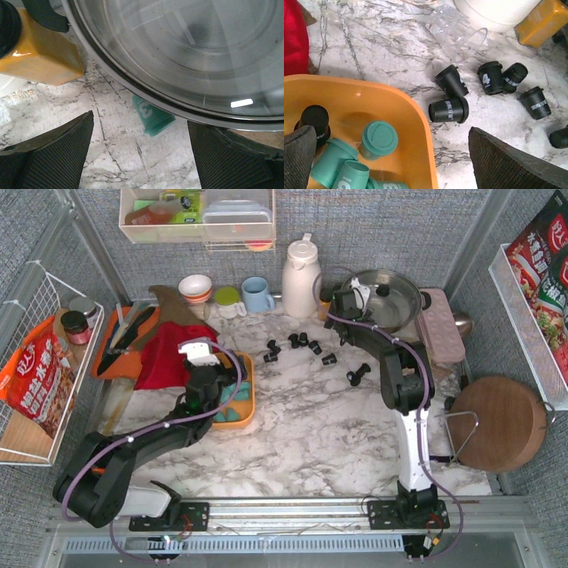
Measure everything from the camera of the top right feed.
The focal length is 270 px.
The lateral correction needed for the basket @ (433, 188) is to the right.
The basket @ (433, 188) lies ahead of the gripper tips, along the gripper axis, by 0.6 centimetres.
